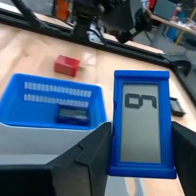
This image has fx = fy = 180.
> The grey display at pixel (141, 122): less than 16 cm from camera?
yes
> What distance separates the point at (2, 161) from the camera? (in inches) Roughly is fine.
Close to 10 in.
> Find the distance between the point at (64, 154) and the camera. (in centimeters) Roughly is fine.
Its depth is about 7 cm.
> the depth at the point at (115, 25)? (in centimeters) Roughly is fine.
25 cm.
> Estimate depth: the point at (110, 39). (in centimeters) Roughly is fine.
Estimated at 66 cm.
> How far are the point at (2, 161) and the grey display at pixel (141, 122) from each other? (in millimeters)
It's about 224 mm.
